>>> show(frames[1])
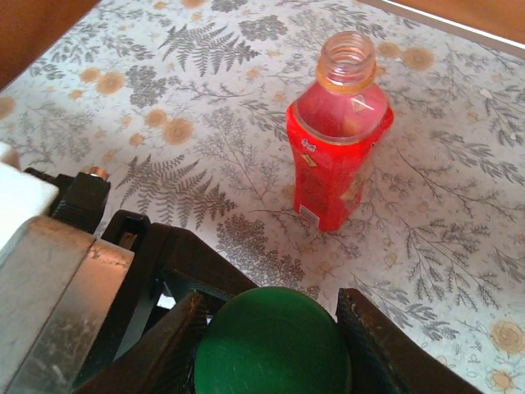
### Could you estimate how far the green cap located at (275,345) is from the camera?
80 mm

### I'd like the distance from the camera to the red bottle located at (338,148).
191 mm

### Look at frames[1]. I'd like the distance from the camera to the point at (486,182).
344 mm

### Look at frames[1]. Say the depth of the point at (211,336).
83 mm

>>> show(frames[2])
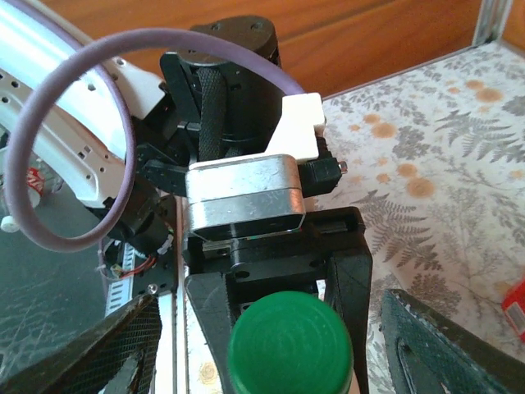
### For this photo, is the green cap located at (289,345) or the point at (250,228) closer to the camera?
The green cap located at (289,345)

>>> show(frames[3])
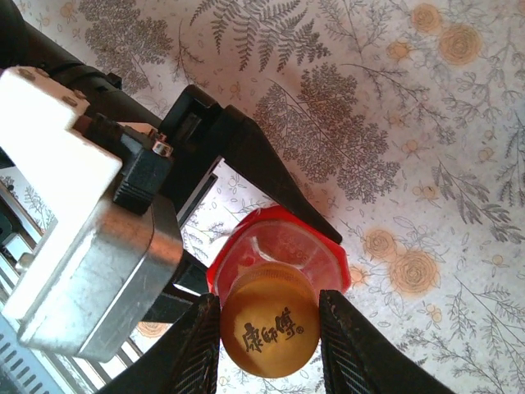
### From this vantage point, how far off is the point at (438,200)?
301 mm

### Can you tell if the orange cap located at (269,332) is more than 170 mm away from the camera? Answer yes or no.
No

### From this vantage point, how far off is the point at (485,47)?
297 mm

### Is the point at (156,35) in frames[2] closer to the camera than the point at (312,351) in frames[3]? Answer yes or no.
No

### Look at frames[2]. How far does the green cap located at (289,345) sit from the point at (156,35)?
119 mm

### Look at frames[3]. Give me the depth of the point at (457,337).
299 mm

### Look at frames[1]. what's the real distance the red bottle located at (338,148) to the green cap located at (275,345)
136 mm

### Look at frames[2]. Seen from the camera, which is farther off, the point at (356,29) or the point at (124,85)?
The point at (356,29)

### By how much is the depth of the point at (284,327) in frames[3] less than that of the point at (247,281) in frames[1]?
48 mm

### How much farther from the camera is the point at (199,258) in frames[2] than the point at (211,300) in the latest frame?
90 mm

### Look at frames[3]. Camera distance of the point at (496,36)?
296 mm

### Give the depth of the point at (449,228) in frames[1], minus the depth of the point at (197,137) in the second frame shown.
109 mm

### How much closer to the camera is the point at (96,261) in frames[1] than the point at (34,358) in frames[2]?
392 mm

